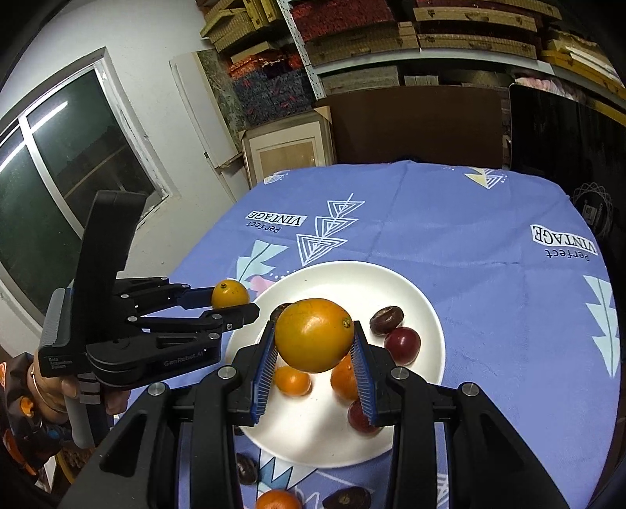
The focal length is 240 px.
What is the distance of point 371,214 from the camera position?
44.2cm

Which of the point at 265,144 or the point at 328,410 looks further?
the point at 265,144

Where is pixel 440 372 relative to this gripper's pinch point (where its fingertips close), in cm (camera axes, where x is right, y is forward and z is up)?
(11.8, 6.2, -6.3)

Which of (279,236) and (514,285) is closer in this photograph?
(514,285)

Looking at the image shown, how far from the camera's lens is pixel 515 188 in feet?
1.170

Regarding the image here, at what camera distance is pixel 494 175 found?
40.3cm

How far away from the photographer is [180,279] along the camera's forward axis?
19.47 inches

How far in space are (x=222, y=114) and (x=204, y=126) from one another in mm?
164

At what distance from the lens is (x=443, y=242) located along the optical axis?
13.29 inches

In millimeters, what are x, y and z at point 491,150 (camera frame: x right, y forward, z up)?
(757, 737, 497)

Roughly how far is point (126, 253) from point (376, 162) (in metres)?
1.173

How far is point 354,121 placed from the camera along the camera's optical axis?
991mm

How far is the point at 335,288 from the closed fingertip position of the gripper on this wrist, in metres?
0.202

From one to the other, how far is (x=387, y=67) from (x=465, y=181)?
2.588 ft

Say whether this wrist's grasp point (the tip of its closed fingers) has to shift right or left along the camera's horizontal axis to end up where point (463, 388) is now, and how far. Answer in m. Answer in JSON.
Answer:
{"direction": "right", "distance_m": 0.048}

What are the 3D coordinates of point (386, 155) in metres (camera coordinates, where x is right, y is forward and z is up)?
(0.341, 1.025, 0.528)

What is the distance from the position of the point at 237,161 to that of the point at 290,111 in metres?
0.503

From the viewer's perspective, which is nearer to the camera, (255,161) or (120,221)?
(120,221)

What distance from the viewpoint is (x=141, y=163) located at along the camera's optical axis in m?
1.016

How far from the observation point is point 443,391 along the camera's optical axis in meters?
0.067

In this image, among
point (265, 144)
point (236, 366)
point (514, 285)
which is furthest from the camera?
point (265, 144)

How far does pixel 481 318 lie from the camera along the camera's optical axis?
236mm

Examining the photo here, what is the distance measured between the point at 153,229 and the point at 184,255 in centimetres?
25.6

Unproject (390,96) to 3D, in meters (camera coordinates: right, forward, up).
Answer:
(0.330, 0.827, 0.749)

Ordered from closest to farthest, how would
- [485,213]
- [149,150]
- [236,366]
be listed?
[236,366]
[485,213]
[149,150]

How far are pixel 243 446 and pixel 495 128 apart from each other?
48.52 inches

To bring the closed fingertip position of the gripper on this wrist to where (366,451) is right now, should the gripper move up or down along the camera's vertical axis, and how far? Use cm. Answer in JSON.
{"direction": "down", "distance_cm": 13.0}
